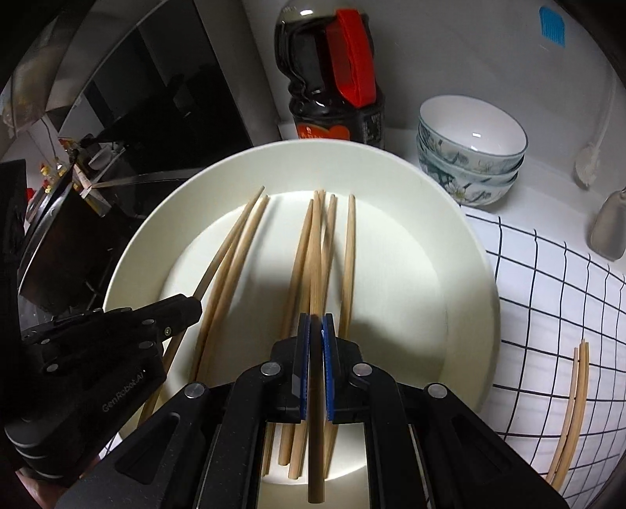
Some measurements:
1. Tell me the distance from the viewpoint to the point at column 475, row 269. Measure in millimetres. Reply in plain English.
It's roughly 117 millimetres from the lens.
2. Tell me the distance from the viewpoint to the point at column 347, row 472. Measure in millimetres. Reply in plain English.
It's roughly 113 millimetres from the lens.
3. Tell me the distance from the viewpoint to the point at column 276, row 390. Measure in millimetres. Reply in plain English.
It's roughly 70 millimetres from the lens.
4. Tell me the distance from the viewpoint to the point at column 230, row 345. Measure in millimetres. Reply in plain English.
It's roughly 173 millimetres from the lens.
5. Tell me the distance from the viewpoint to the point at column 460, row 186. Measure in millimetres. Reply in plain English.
It's roughly 184 millimetres from the lens.
